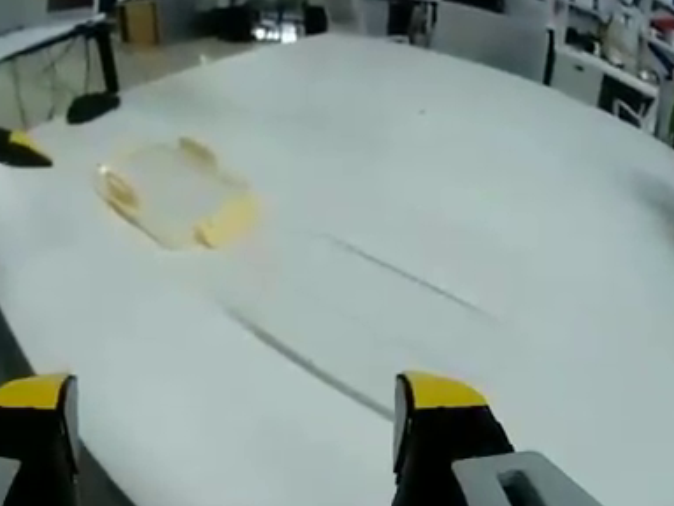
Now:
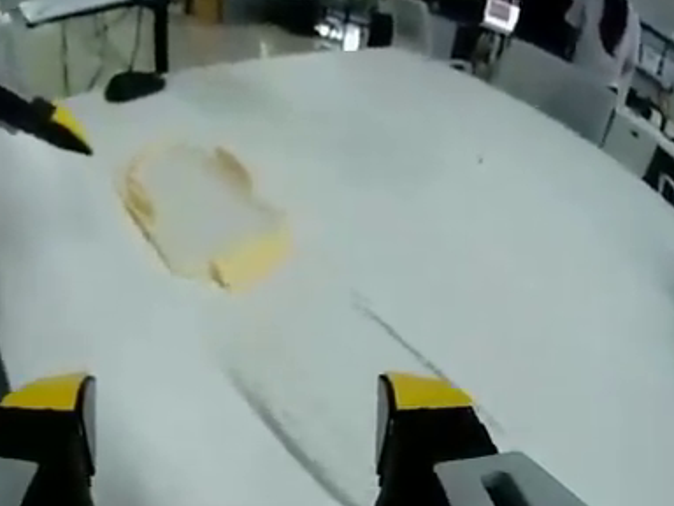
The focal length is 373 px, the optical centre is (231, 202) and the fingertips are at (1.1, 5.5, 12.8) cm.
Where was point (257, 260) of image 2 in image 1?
[236, 223]
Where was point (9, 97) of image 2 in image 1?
out of view
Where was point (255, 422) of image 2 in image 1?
[256, 344]
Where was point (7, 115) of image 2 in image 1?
out of view
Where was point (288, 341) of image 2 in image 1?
[276, 279]
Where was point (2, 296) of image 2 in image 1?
[8, 290]
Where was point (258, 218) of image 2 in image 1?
[229, 191]
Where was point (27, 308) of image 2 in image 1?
[33, 297]
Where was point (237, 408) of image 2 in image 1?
[238, 336]
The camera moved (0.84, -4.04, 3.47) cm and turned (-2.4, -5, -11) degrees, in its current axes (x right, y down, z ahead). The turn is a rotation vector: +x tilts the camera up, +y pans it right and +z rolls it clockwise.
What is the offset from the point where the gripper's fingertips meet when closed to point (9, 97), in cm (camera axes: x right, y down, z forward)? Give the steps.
In image 1: out of view, so can't triangulate
Depth by eye ≈ 24.8 cm
Right of the camera ≈ -17.5 cm
Down from the camera ≈ -8.2 cm
From the fingertips = (right, down, depth) − fingertips = (-17.5, -8.2, 24.8) − (1.1, 5.5, 12.8) = (-18.6, -13.7, 12.0) cm
Between the fingers? no
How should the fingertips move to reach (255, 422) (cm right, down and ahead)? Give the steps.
In image 1: (256, 344)
Lens distortion: too large to triangulate
Depth by eye ≈ 18.8 cm
Right of the camera ≈ 1.4 cm
Down from the camera ≈ 12.7 cm
From the fingertips = (right, down, depth) − fingertips = (1.4, 12.7, 18.8) − (1.1, 5.5, 12.8) = (0.3, 7.2, 6.0) cm
Between the fingers? no
